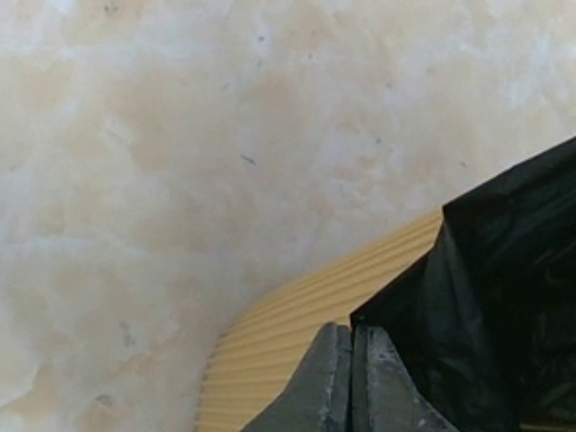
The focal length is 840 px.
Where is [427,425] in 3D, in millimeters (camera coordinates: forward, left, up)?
(98, -17, -25)

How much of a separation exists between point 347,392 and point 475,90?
1.099 feet

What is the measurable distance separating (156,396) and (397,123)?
170 millimetres

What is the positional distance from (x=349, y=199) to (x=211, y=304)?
82 mm

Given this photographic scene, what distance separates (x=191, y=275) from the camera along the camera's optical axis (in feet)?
1.15

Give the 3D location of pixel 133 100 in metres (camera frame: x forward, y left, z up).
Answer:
(0.353, 0.063, 0.047)

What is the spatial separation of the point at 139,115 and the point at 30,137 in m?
0.04

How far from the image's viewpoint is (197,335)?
0.35 metres

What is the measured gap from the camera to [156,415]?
0.33 meters

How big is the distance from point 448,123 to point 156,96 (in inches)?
5.74

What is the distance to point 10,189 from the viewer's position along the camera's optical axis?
328mm

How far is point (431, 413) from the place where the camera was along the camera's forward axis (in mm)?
103

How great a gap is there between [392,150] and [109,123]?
0.431ft

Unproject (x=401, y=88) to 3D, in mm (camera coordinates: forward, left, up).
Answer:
(407, -56, 62)

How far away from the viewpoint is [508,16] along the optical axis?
0.44 metres

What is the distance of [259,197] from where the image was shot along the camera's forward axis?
1.206 ft

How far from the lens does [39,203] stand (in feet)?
1.09

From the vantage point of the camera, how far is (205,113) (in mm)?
365
